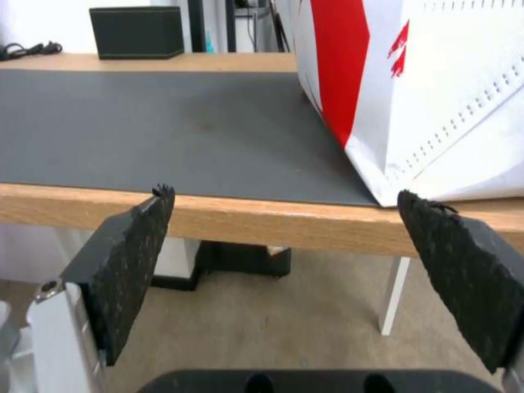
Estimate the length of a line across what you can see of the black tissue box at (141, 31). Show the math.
Actual size ≈ 22.7 cm
Edge pixels: (94, 33), (181, 31)
Size in pixels = √((181 − 94)² + (33 − 31)²) = 87 px
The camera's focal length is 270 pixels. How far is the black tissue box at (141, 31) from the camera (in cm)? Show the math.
Depth = focal length × actual size ÷ size in pixels = 270 × 22.7 ÷ 87 = 70.4 cm
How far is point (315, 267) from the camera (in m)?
1.314
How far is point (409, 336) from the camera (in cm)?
105.6
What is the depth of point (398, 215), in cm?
20.9
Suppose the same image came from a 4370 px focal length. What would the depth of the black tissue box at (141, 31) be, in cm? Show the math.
Depth = focal length × actual size ÷ size in pixels = 4370 × 22.7 ÷ 87 = 1140.2 cm
